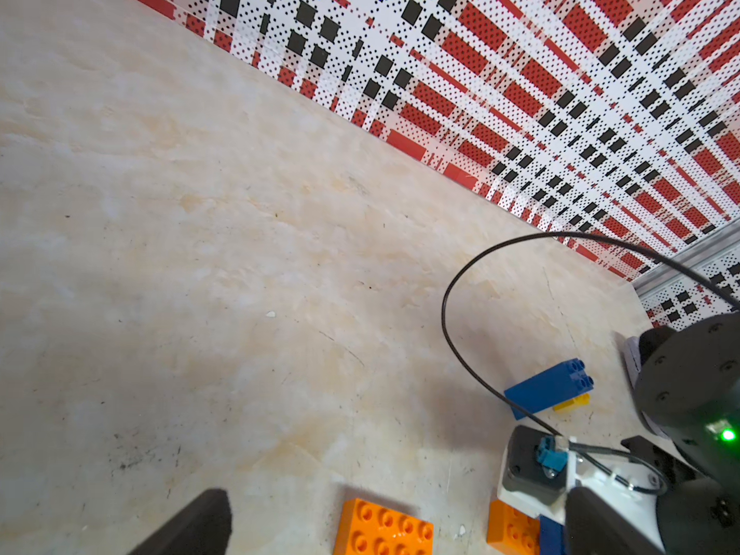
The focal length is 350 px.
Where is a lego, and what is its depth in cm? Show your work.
Location: (384, 539)
Edges: (339, 526), (432, 549)
Span in the image = sqrt((432 - 339)**2 + (549 - 526)**2) = 96 px
True span ~ 6.6 cm
Distance = focal length * true span / span in the image = 350 * 6.6 / 96 = 24.1 cm
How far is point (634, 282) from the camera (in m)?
0.855
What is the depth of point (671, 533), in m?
0.198
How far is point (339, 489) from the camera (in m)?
0.242
